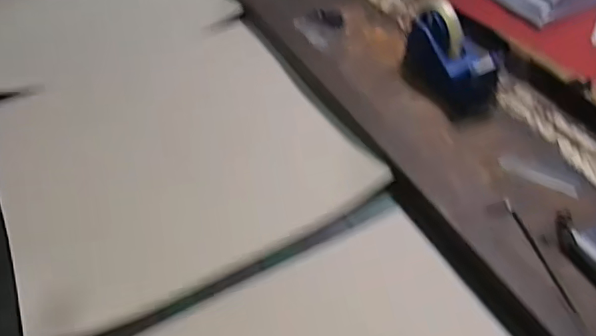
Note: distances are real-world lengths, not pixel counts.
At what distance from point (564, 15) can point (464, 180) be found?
167.4 centimetres

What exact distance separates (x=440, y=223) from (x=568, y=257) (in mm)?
146

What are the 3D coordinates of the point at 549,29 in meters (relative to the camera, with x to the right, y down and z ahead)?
(0.981, -0.541, 2.033)

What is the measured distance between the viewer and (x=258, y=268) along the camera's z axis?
622 mm

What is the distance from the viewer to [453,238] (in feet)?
1.929

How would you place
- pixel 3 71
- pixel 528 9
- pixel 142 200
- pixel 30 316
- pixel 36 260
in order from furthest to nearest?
pixel 528 9, pixel 3 71, pixel 142 200, pixel 36 260, pixel 30 316

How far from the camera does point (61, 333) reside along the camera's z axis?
563 mm

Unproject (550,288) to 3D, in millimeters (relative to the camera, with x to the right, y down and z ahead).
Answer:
(270, 128, 561)

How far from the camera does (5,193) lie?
0.712 meters

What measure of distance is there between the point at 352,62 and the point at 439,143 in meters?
0.217

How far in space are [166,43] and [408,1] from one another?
6.228 ft

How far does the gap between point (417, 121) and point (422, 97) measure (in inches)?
2.73

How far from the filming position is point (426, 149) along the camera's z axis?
0.690 m

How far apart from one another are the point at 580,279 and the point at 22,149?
739 mm

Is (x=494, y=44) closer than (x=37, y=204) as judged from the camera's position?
No

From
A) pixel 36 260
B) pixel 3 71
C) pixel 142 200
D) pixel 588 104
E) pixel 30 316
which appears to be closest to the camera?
pixel 30 316

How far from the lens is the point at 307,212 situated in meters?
0.675

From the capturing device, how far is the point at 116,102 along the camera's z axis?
2.733 feet

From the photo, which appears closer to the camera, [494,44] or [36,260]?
[36,260]

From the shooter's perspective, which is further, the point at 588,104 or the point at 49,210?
the point at 588,104

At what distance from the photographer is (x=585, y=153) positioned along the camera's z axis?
2.282 feet

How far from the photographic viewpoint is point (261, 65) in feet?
2.811

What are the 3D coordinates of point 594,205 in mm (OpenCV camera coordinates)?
(352, 44, 620)
